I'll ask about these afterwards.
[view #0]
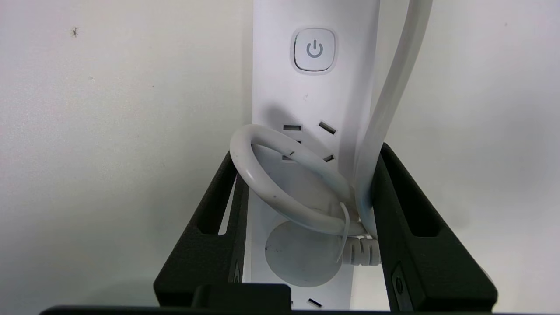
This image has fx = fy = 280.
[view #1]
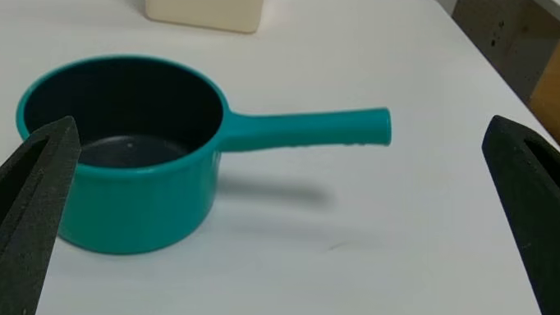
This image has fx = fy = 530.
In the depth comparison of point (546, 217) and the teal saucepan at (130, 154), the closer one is point (546, 217).
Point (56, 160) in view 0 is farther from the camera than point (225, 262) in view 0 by 3.0 in.
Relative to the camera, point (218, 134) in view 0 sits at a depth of 6.4 in.
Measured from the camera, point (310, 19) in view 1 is 21.6 in away.
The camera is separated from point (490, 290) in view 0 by 2.7 in.
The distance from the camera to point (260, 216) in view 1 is 12.6 in.
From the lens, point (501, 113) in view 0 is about 6.7 in away.
